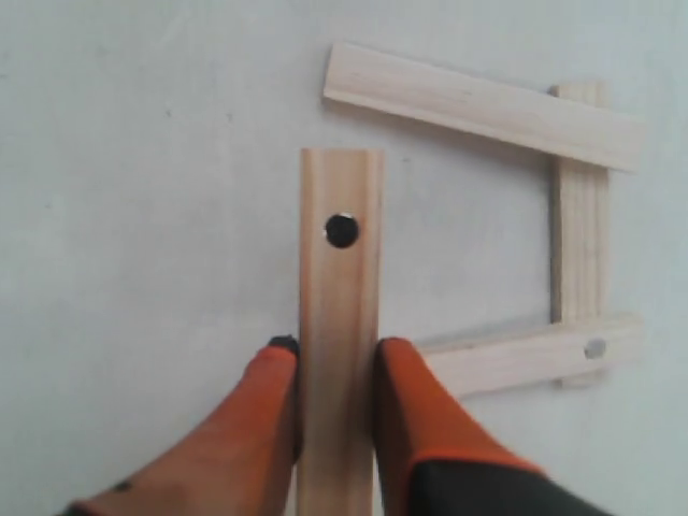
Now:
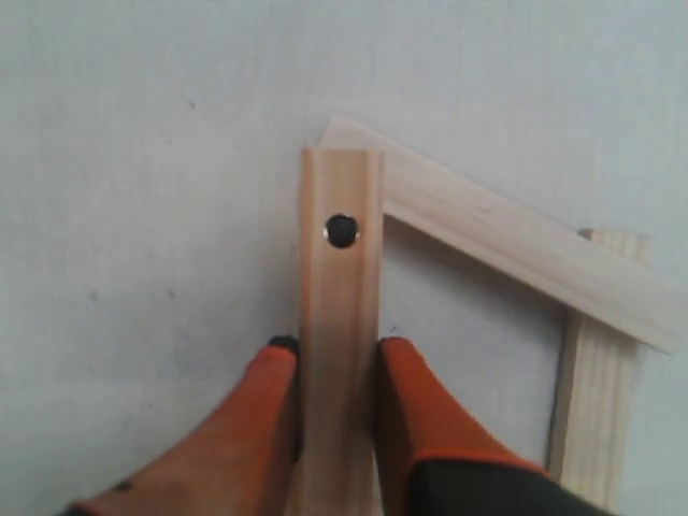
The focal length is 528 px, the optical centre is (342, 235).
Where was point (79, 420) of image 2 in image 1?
[157, 221]
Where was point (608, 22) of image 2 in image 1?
out of view
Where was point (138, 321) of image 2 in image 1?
[208, 144]
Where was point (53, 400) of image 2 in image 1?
[136, 202]
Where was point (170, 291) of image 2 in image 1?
[235, 121]
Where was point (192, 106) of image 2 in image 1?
out of view
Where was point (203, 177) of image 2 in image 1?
[268, 23]
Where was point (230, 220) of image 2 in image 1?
[288, 64]
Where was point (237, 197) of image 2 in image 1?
[295, 44]
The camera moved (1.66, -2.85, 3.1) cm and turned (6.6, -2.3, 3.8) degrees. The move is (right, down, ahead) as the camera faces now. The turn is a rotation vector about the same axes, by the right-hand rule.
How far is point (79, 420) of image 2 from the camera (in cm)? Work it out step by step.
Same point in image 1: (157, 221)
Lens distortion: small
Without the rotation = (157, 221) rotated by (-6.6, 2.3, -3.8) degrees = (181, 293)
Shift in y = 293 - 420 = -127 px
Pixels from centre = 293 - 235 = 58 px
Depth = (focal length · move down - pixels from centre · move ahead) / shift = (528 · (-2.85) - 58 · 3.1) / (-127) = (-1504.8 - 179.8) / (-127) = -1684.6 / (-127) = 13.3 cm
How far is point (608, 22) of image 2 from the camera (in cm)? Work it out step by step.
Same point in image 1: out of view, so can't triangulate
Depth by eye ≈ 15.3 cm
